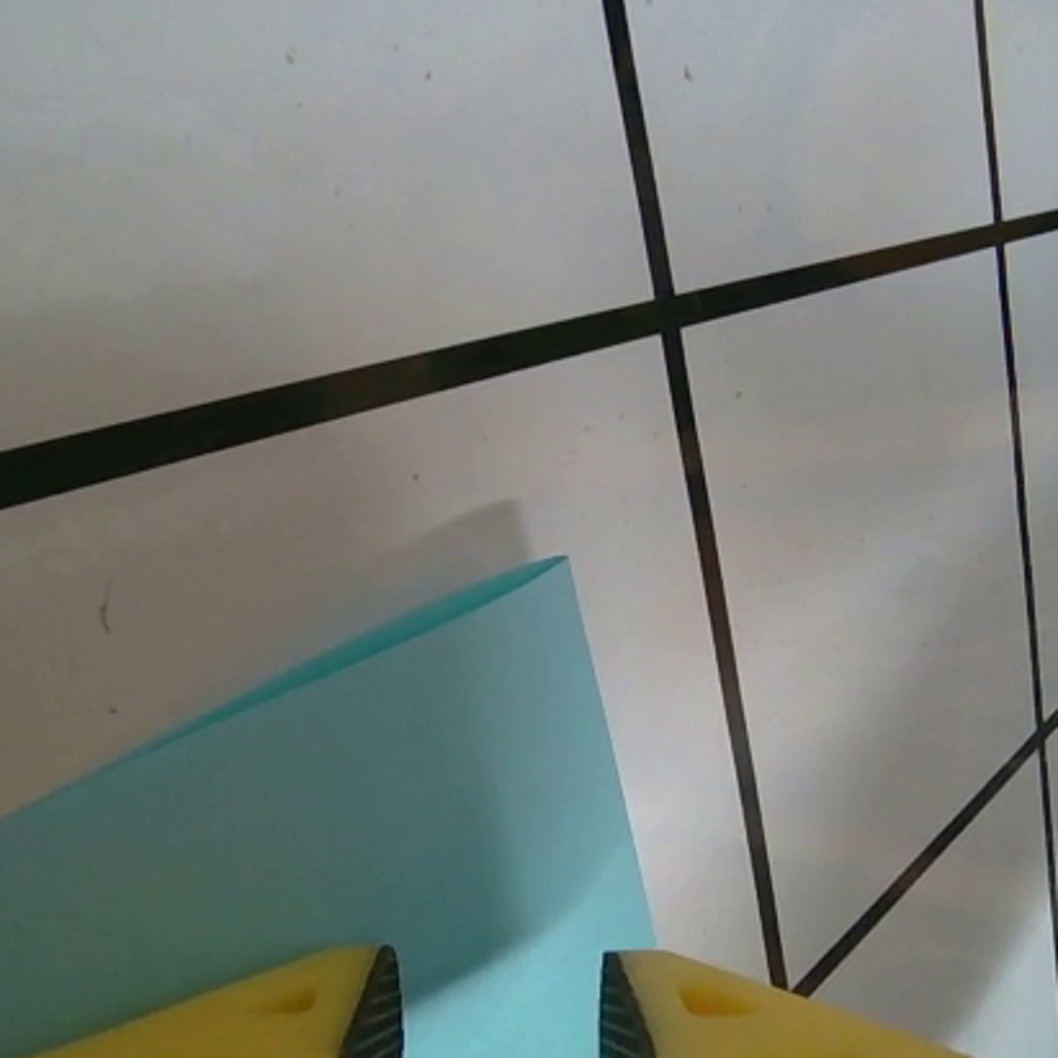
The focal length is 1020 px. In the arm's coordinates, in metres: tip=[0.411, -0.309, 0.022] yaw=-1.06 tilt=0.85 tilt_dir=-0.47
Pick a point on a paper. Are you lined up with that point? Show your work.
Paper: at (413, 796)
Spot straight below the gripper: (425, 963)
Gap right in the image ≈ -0.001 m
Gap up in the image ≈ 0.017 m
Image right, in the arm's axes = (cos(yaw), sin(yaw)) = (cos(-1.06), sin(-1.06)) = (0.489, -0.872)
Image up, in the arm's axes = (-sin(yaw), cos(yaw)) = (0.872, 0.489)
Move = gap right × image right + gap up × image up = -0.001 × (0.489, -0.872) + 0.017 × (0.872, 0.489) = (0.014, 0.009) m
Target = tip + move = (0.411, -0.309) + (0.014, 0.009) = (0.425, -0.300) m
Length of the move = √(0.014² + 0.009²) = 0.017 m
Lined up (within 0.02 m)? 0.017 < 0.02, so yes
